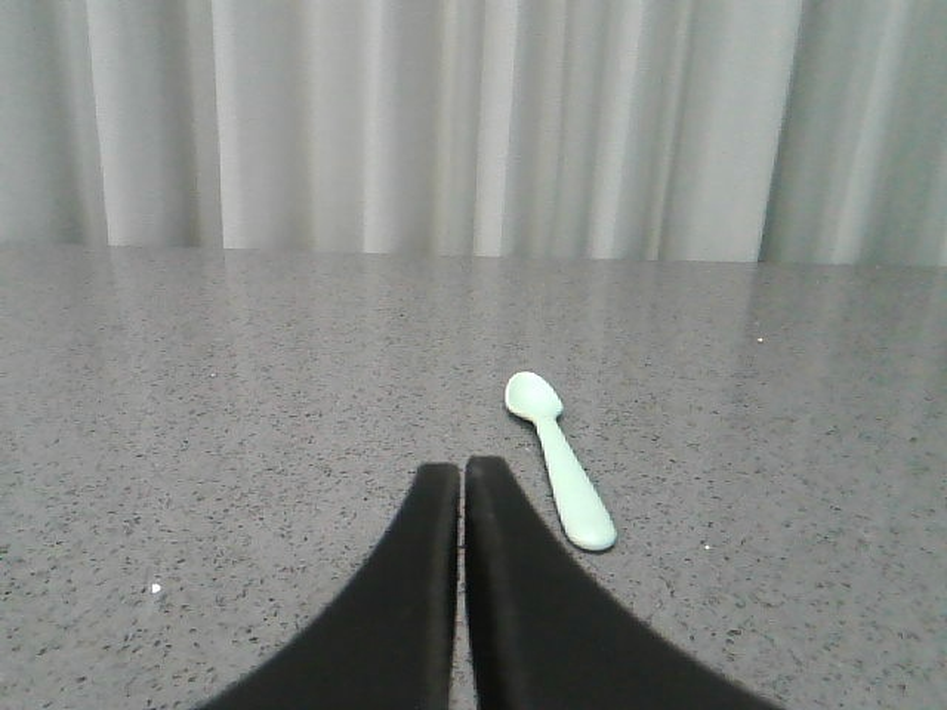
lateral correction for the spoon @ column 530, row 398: Right: 1.9 in
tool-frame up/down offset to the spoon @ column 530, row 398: Down: 4.9 in
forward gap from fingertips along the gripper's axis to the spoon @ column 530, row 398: 10.9 in
